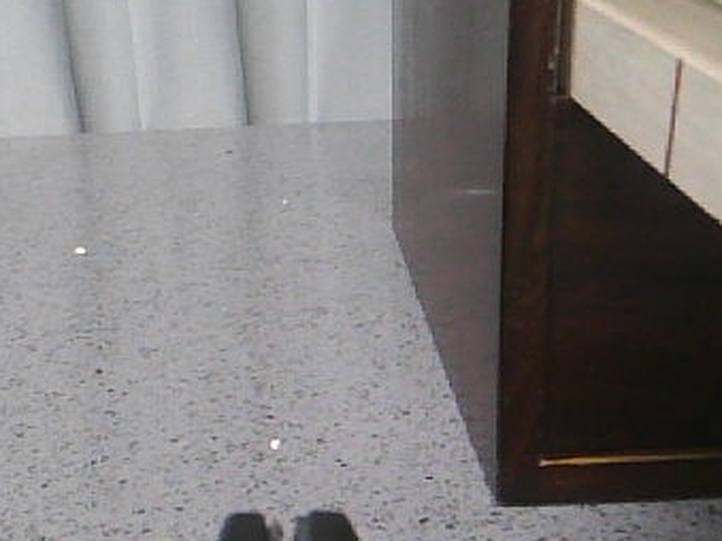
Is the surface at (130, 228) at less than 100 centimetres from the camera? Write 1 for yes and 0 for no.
1
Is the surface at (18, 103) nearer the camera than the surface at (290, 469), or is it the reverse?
The surface at (290, 469).
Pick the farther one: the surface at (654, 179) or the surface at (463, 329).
The surface at (463, 329).
